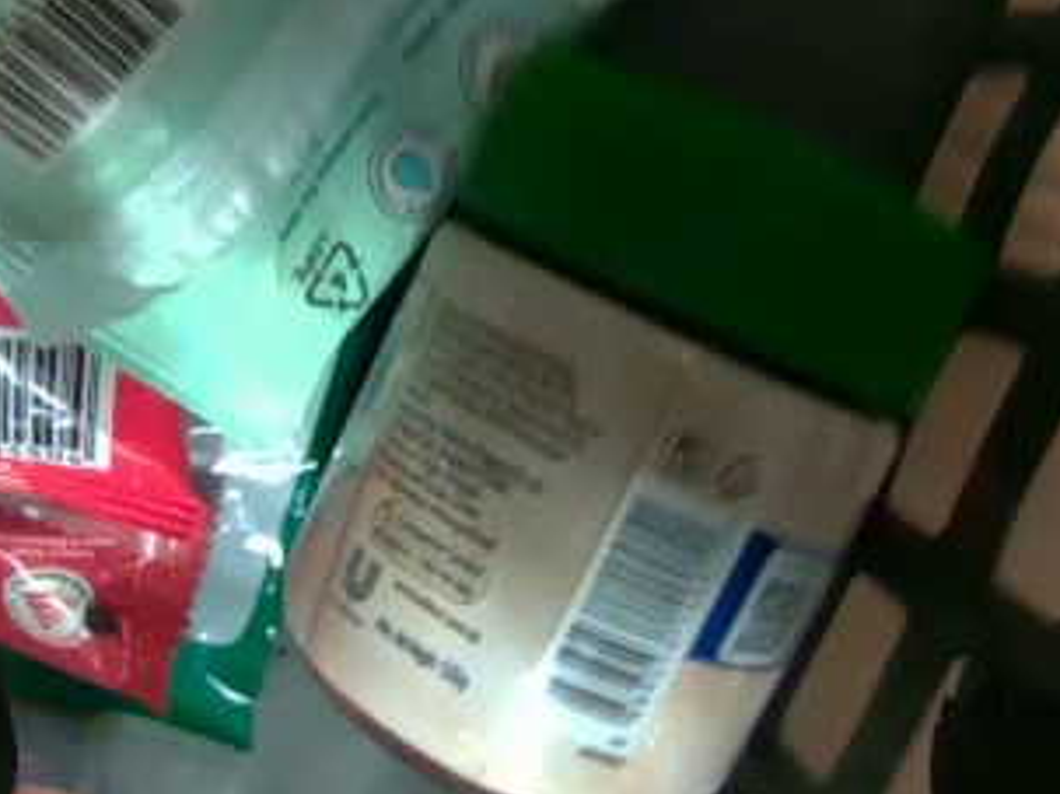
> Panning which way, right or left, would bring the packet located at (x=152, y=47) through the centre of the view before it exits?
left
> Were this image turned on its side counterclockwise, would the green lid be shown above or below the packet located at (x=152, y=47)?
above
